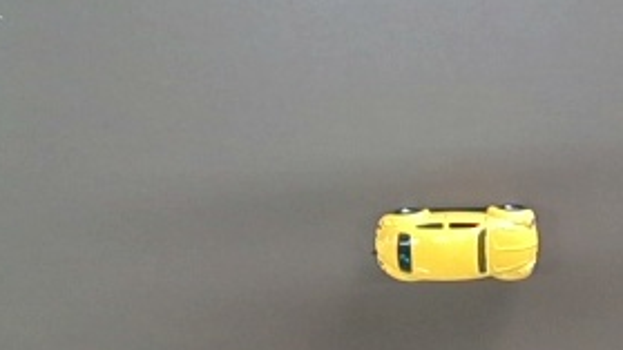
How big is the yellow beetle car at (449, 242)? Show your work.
Actual span: about 10.3 cm
Edges: (376, 242), (537, 242)
Apparent span = 537 - 376 = 161 px
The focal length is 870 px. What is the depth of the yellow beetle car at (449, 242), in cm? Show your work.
Depth = focal length * actual span / apparent span = 870 * 10.3 / 161 = 55.7 cm
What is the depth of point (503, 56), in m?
0.562
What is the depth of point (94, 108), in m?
0.584
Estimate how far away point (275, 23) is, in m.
0.567
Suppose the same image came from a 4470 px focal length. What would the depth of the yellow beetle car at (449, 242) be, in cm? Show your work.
Depth = focal length * actual span / apparent span = 4470 * 10.3 / 161 = 286.0 cm
